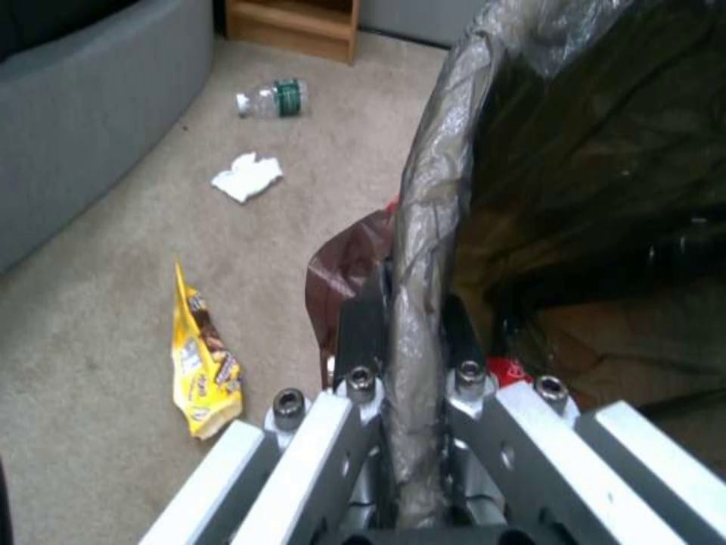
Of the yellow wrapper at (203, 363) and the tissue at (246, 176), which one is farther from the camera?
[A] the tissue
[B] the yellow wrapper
[A] the tissue
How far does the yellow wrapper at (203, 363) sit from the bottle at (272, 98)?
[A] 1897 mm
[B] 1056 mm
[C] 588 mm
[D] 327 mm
[C] 588 mm
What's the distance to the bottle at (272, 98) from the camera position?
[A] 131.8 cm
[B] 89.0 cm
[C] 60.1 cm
[B] 89.0 cm
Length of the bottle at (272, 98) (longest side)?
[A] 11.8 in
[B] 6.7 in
[B] 6.7 in
